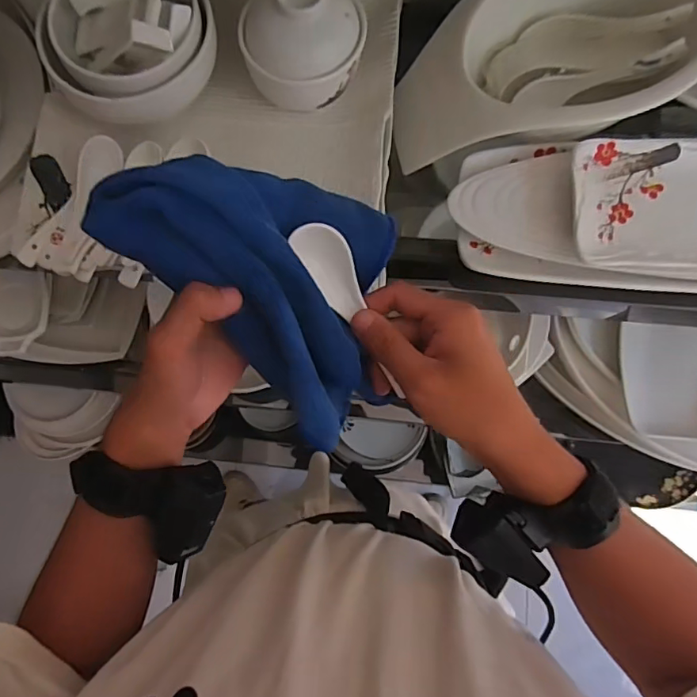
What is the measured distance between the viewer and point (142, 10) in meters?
0.40

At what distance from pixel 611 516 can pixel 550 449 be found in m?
0.05

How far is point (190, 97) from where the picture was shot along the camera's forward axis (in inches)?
17.97

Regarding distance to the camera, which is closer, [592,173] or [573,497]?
[573,497]

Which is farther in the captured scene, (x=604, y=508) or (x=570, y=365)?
(x=570, y=365)

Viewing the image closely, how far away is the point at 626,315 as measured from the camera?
0.75 m

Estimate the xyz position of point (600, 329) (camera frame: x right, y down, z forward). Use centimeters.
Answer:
(35.9, -2.3, 78.4)

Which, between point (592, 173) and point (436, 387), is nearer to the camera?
point (436, 387)

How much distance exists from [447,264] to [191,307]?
34.1cm

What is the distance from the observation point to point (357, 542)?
37.5cm

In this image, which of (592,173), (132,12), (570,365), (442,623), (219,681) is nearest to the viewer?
(219,681)

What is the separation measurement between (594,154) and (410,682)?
45.2 cm

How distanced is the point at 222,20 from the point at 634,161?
1.270 feet

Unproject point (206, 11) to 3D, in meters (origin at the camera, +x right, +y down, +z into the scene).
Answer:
(-0.126, -0.290, 0.440)

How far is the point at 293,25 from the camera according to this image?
0.41 m

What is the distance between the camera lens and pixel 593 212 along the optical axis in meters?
0.47

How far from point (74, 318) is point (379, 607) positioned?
26.80 inches

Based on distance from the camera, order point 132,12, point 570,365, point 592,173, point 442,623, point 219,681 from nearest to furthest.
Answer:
point 219,681, point 442,623, point 132,12, point 592,173, point 570,365

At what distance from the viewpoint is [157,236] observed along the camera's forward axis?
24.5 centimetres

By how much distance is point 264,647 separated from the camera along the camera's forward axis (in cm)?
25.0

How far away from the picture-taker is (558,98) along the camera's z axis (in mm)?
508

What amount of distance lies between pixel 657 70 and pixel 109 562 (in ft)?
1.94

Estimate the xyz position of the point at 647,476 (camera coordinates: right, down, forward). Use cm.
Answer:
(62.2, 27.6, 113.5)
